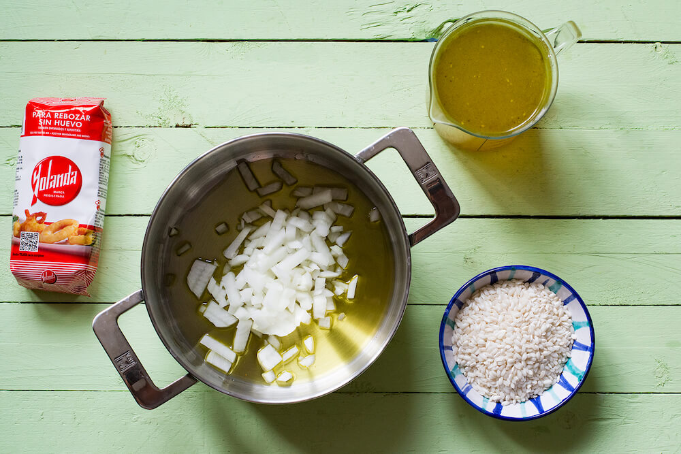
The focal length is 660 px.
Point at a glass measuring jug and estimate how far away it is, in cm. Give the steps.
Pixel: (492, 76)
Opposite edges: (438, 132), (573, 22)
Size in pixels = √((573 - 438)² + (132 - 22)²) = 174 px
Actual size ≈ 15.5 cm
Depth = focal length × actual size / size in pixels = 660 × 15.5 / 174 = 58.8 cm
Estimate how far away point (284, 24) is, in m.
0.647
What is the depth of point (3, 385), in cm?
64.1
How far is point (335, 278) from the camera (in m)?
0.620
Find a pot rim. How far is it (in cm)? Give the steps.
Pixel: (399, 305)
Opposite edges: (148, 228), (405, 307)
Size in pixels = √((405 - 148)² + (307 - 228)²) = 269 px
Actual size ≈ 22.4 cm
Depth = focal length × actual size / size in pixels = 660 × 22.4 / 269 = 55.0 cm
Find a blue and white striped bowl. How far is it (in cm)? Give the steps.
Pixel: (571, 367)
Opposite edges: (464, 285), (571, 397)
Size in pixels = √((571 - 464)² + (397 - 285)²) = 155 px
Actual size ≈ 13.9 cm
Depth = focal length × actual size / size in pixels = 660 × 13.9 / 155 = 59.2 cm
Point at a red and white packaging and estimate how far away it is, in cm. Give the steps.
Pixel: (60, 193)
Opposite edges: (50, 290), (71, 98)
Size in pixels = √((71 - 50)² + (290 - 98)²) = 193 px
Actual size ≈ 18.1 cm
Depth = focal length × actual size / size in pixels = 660 × 18.1 / 193 = 61.9 cm
